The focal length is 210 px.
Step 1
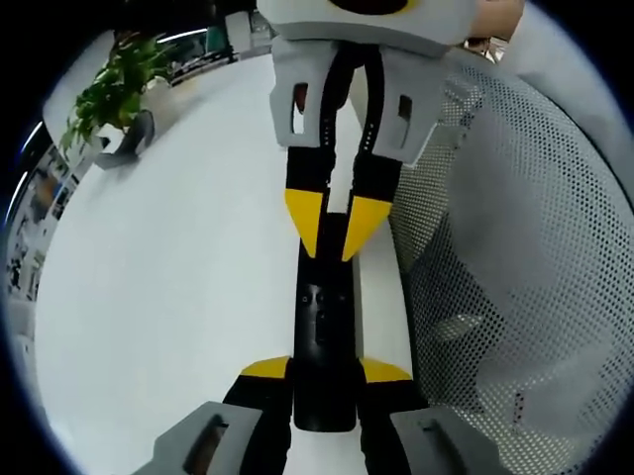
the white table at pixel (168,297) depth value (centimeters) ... 14.5
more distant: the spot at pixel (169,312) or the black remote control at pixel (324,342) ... spot at pixel (169,312)
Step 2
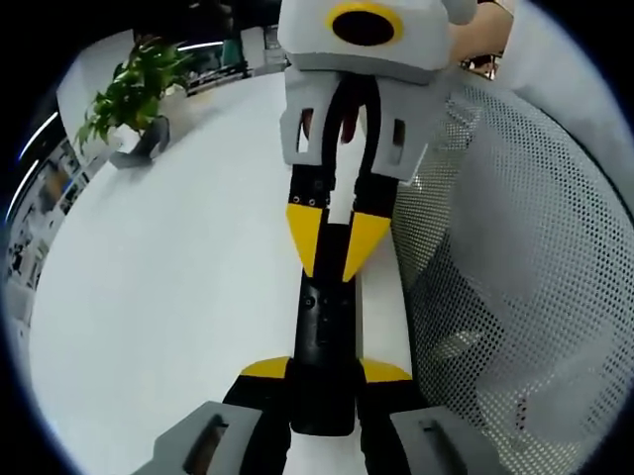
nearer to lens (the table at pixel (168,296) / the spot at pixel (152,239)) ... table at pixel (168,296)
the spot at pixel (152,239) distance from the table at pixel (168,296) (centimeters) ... 9.3
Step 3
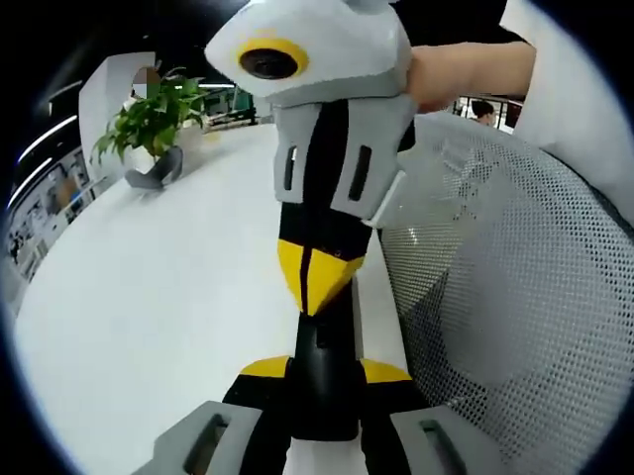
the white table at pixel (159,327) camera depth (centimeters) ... 13.1
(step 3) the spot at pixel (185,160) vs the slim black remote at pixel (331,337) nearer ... slim black remote at pixel (331,337)
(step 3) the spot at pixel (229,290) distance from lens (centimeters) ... 16.8
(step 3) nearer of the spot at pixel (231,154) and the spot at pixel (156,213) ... spot at pixel (156,213)
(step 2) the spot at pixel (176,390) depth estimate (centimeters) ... 10.4
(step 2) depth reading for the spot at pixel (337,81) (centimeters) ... 7.6
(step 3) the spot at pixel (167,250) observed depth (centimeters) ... 20.6
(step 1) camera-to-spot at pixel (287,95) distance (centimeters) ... 7.0
